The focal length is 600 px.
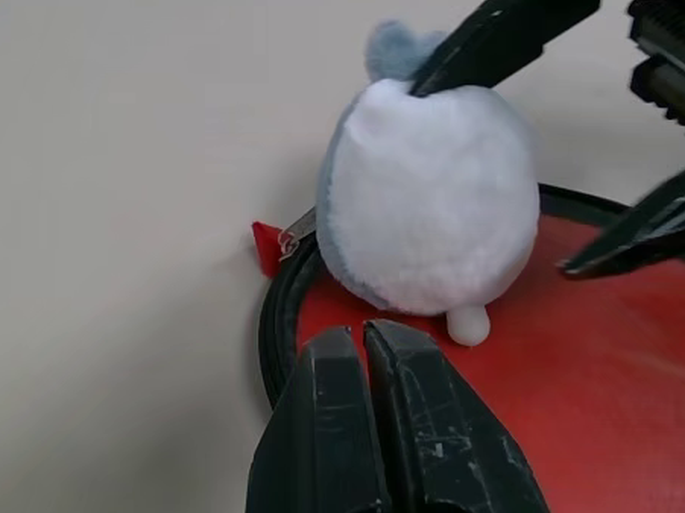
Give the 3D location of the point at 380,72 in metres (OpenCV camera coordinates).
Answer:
(0.012, -0.061, 0.199)

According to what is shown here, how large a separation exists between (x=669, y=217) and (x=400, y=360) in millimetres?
97

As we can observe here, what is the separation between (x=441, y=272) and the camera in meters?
0.189

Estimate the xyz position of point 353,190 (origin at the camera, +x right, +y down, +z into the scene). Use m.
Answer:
(0.003, -0.021, 0.188)

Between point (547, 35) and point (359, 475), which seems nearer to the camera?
point (359, 475)

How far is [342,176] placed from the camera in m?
0.189

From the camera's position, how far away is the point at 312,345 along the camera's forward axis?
8.4 cm

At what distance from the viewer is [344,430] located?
0.066m

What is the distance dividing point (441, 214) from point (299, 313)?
0.064m

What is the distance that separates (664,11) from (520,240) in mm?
79

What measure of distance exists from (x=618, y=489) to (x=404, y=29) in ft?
0.511

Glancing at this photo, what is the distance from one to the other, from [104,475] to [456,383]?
0.473 feet

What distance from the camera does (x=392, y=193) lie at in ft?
0.602

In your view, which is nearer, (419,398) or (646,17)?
(419,398)

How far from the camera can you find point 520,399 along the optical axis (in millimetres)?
194

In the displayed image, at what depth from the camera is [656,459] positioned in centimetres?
18.1

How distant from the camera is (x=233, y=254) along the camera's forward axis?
246 mm

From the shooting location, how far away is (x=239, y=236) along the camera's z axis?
25.3cm

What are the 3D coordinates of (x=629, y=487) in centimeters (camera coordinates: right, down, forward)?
(8.3, 6.7, 17.4)

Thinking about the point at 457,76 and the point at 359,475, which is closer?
the point at 359,475

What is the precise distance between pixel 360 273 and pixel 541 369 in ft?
0.228
